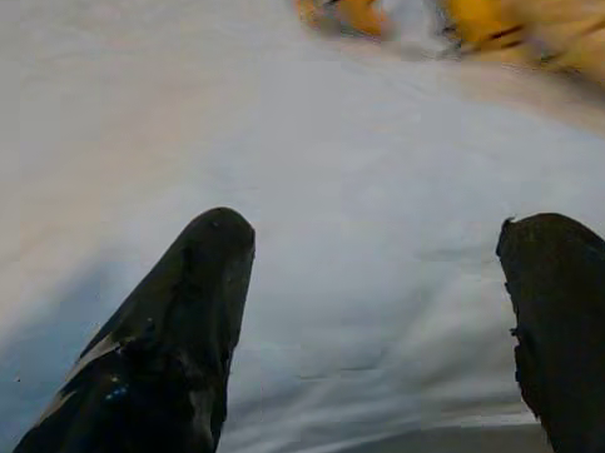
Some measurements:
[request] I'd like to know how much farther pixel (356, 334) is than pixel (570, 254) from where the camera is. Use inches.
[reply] 9.8 inches
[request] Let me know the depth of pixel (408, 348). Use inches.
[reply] 12.9 inches
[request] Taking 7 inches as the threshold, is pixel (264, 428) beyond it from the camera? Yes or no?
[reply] yes
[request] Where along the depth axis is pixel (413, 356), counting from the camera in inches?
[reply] 13.0 inches
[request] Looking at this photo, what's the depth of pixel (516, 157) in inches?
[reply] 14.4 inches
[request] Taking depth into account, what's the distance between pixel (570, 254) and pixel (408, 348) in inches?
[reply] 10.3 inches
